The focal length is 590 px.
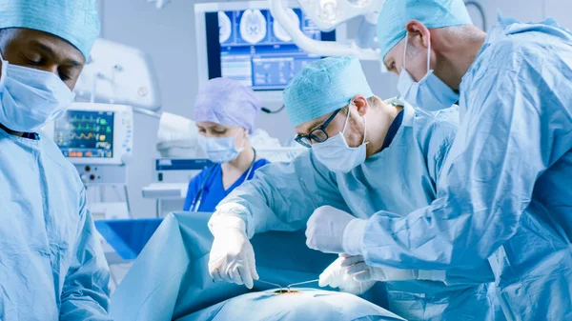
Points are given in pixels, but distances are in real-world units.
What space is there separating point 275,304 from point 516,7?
232 cm

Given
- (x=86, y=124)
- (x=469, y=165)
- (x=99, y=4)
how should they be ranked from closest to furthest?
(x=469, y=165)
(x=86, y=124)
(x=99, y=4)

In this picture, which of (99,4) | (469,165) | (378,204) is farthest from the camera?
(99,4)

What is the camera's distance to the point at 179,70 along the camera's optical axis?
14.3 feet

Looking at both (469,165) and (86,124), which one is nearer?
(469,165)

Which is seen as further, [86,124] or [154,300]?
[86,124]

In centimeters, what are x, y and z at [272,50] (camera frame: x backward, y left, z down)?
(-334, 8, -63)

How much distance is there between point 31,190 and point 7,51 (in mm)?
282

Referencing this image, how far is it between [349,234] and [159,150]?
2.21m

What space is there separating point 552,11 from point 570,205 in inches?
75.8

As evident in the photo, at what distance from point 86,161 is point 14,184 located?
1.88m

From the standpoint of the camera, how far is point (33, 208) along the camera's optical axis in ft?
3.82

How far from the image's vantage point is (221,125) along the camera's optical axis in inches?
97.6

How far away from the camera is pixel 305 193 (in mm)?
1676

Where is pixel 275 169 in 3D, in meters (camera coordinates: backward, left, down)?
(-1.73, 0.03, 0.03)

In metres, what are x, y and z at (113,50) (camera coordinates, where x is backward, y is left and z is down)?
(-3.19, 0.93, -0.60)

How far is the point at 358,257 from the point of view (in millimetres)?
1392

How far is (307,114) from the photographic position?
1.61m

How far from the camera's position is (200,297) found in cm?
149

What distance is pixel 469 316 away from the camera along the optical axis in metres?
1.37

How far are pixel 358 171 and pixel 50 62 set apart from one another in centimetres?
84

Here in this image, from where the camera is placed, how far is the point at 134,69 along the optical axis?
3.23 metres

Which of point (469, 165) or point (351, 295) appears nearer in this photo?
point (469, 165)
